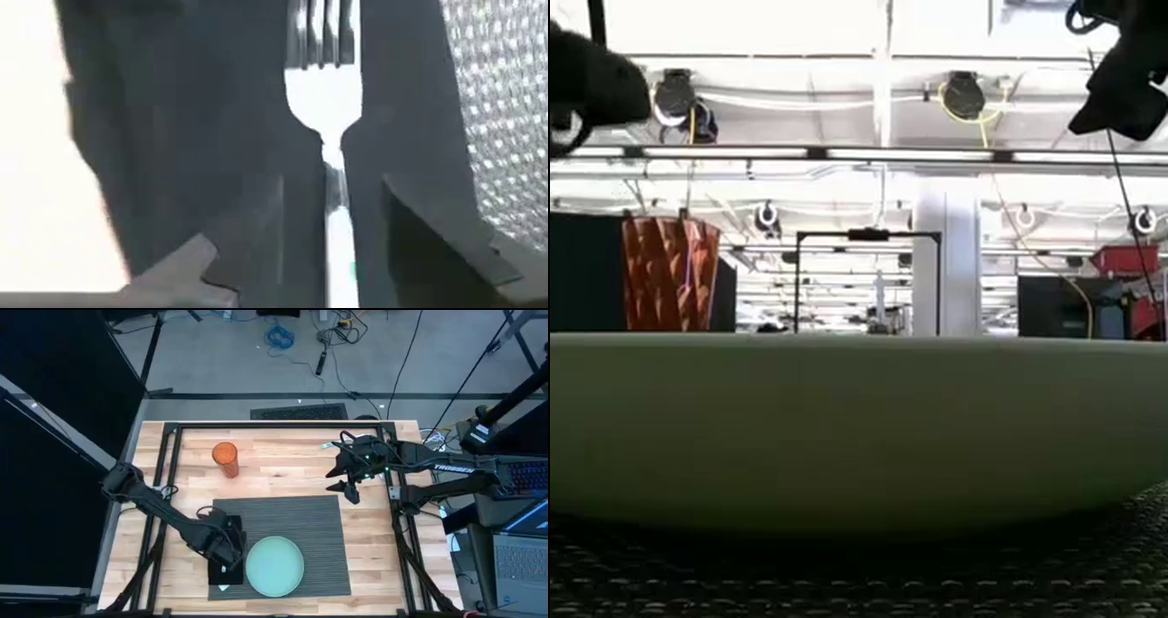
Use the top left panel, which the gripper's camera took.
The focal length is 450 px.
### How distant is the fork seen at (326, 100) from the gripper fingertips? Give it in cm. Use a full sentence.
The fork seen at (326, 100) sits 5.8 cm from the gripper's fingertips.

